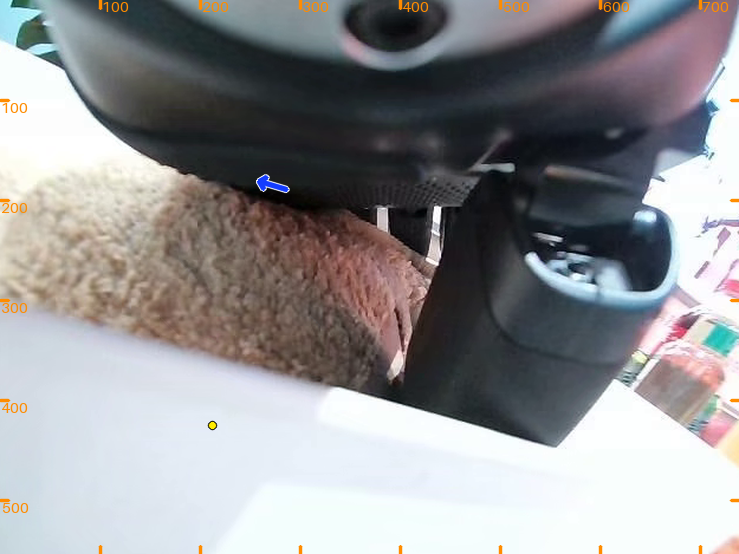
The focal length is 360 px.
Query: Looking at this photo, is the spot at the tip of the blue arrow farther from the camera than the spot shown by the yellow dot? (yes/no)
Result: yes
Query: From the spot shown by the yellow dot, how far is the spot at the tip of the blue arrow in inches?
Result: 1.7
